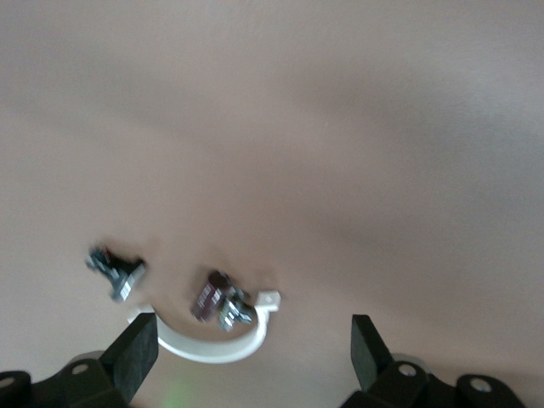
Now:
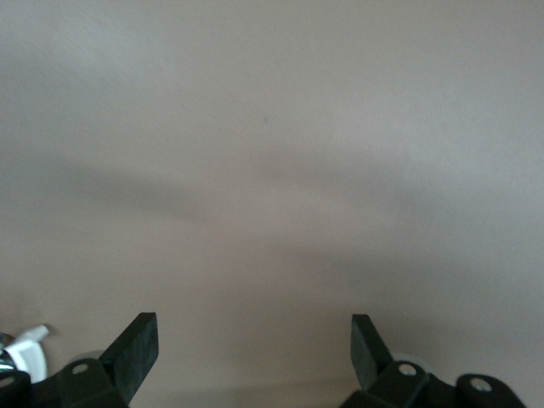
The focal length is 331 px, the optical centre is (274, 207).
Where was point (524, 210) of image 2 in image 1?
out of view
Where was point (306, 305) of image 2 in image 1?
[504, 316]
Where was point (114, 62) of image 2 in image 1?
[427, 85]
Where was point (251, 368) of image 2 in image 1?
[430, 352]
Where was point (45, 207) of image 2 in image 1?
[312, 203]
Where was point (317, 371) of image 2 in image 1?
[486, 365]
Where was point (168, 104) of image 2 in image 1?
[461, 131]
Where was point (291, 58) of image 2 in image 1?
out of view
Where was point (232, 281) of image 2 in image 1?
[448, 286]
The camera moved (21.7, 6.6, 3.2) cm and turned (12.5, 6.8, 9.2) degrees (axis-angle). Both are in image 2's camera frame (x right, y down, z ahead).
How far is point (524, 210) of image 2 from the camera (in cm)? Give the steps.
In image 1: out of view, so can't triangulate
Depth by eye ≈ 34.4 cm
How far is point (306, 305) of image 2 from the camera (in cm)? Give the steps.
In image 1: (504, 316)
Lens distortion: small
With the camera's turn undone = (504, 316) rotated by (-12.5, -6.8, -9.2) degrees = (486, 354)
Shift in x = 486 - 306 = 180 px
Pixels from centre = 486 - 274 = 212 px
Depth = (focal length × move right - pixels from centre × move ahead) / shift = (331 × 21.7 - 212 × 3.2) / 180 = (7182.7 - 678.4) / 180 = 6504.3 / 180 = 36.1 cm
